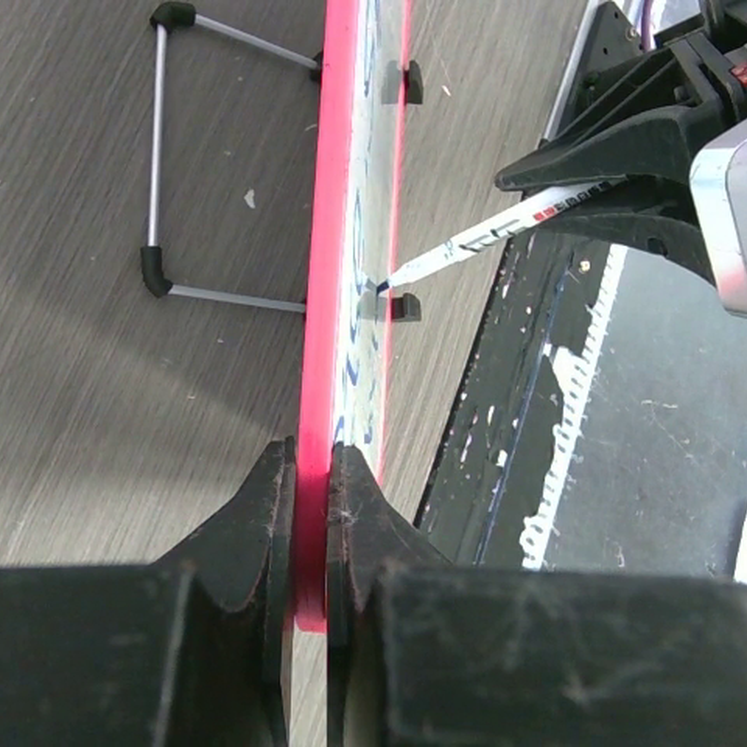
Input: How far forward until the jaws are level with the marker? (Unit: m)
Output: 0.130
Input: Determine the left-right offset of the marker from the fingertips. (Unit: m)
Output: 0.091 right
